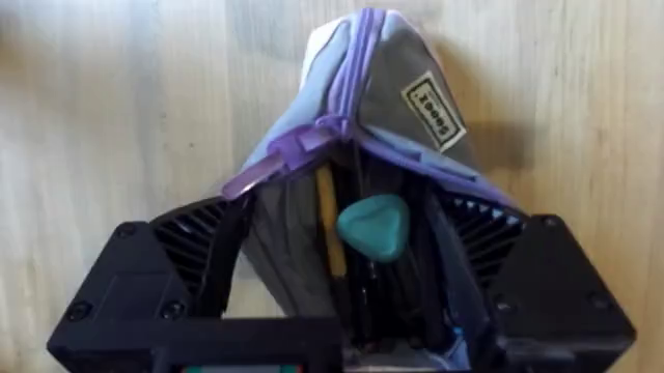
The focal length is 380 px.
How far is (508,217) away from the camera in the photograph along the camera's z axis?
0.172m

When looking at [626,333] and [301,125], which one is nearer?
[626,333]

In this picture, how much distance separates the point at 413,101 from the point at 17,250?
302mm

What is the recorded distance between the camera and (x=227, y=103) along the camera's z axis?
0.255 metres

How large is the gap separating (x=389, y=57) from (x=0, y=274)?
1.051 feet

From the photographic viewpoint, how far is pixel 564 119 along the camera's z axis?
0.239 m

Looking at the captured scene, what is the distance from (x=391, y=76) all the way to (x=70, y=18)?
0.749 feet

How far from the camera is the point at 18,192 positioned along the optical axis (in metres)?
0.275

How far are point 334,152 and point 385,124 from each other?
2.9 centimetres

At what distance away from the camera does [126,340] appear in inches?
4.83

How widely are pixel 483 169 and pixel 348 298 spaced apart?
123 millimetres

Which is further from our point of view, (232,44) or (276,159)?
(232,44)

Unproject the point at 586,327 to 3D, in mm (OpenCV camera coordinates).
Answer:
(87, 51, 131)

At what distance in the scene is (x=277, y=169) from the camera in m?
0.185

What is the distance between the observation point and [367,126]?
189 mm

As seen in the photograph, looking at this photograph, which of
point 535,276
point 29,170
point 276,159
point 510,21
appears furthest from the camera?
point 29,170

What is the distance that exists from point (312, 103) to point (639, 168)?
0.210m

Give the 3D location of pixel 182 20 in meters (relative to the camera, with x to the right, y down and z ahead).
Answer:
(-0.103, -0.108, 0.253)

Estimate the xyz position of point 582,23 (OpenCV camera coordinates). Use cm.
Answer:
(15.1, -9.7, 23.3)

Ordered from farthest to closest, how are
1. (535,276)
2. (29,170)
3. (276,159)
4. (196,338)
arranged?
(29,170) → (276,159) → (535,276) → (196,338)

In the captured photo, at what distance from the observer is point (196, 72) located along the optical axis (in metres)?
0.255

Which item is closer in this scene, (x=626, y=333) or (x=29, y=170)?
(x=626, y=333)

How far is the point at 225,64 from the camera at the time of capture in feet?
0.830
